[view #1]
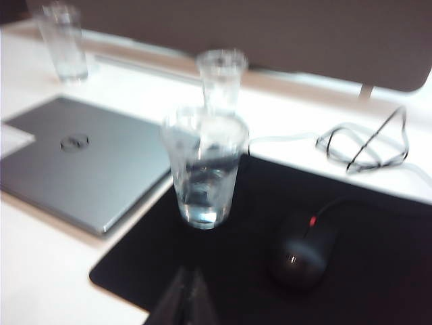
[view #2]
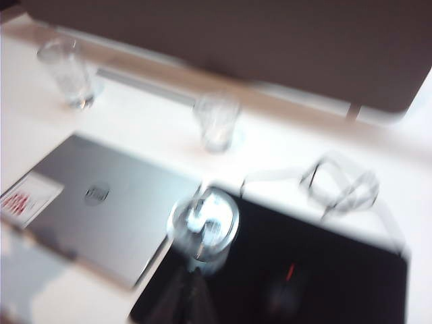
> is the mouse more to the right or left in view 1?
Right.
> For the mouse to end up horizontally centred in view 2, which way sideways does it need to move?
Left.
